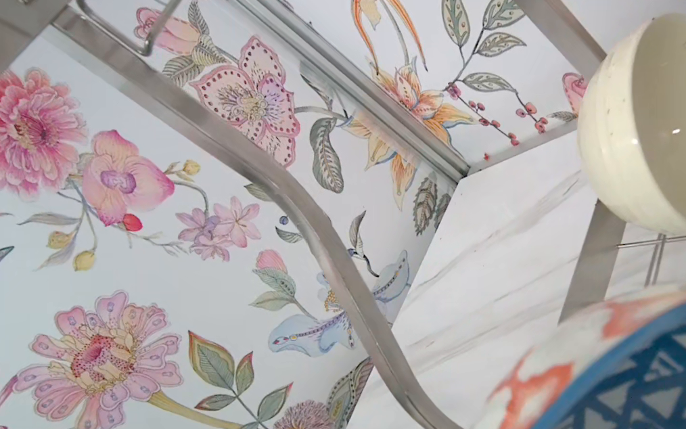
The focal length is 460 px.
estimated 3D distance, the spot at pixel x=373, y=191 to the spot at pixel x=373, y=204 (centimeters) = 1.9
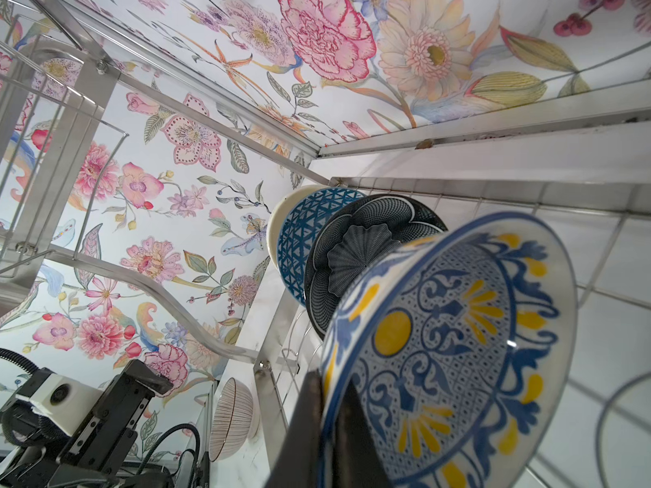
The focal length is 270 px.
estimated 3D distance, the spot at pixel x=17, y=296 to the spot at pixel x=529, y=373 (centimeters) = 43.6
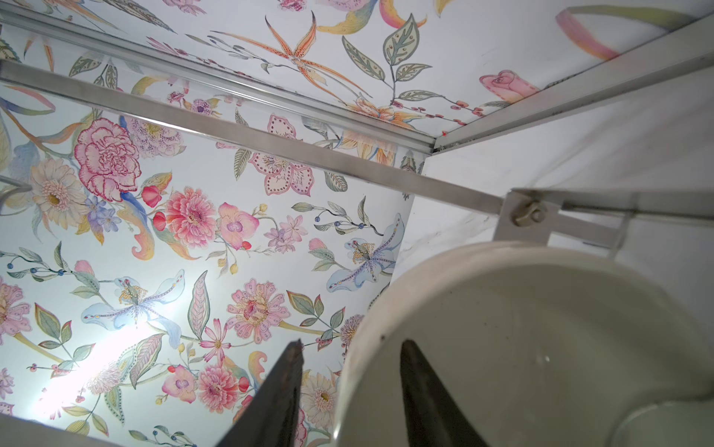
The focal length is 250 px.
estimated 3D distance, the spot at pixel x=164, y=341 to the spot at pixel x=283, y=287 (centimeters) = 31.9
